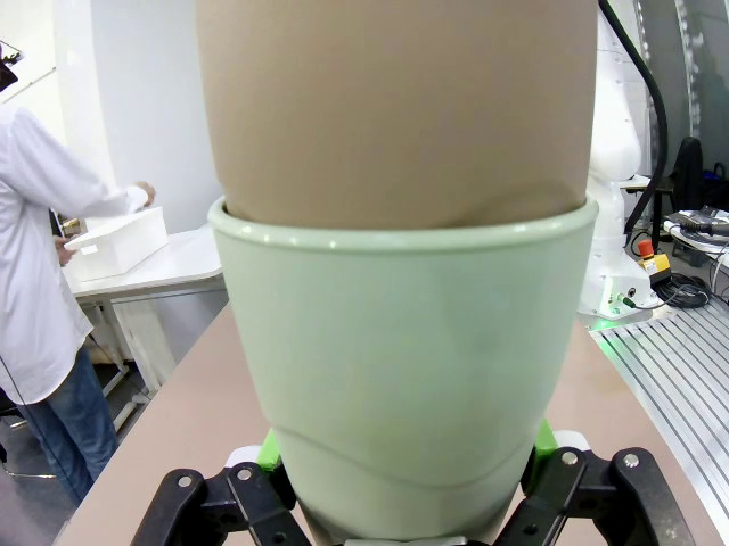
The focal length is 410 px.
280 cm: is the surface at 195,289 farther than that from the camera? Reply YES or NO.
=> NO
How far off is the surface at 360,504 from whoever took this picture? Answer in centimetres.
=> The depth is 8.3 cm.
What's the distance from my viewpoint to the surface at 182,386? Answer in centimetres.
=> Estimated at 53.0 cm.
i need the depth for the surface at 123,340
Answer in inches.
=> Estimated at 90.9 in.
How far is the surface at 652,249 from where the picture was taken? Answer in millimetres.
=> Approximately 851 mm.
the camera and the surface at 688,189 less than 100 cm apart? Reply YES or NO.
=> NO
